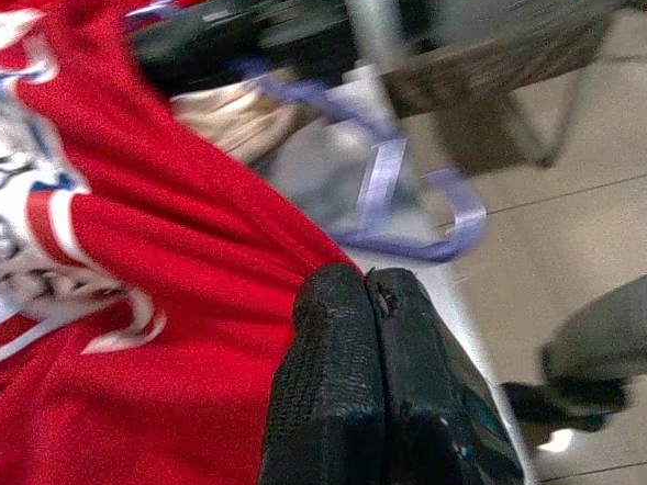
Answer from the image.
- Say the depth of the surface at <11, 460>. I need it in cm.
- 15.7 centimeters
- Say the depth of the surface at <135, 164>. I need it in cm.
- 15.1 centimeters
- Say the depth of the surface at <366, 101>. I need it in cm.
- 29.6 centimeters
- Say the depth of the surface at <387, 356>. I need it in cm.
- 6.6 centimeters
- Say the depth of the surface at <257, 74>. I need it in cm.
- 19.1 centimeters
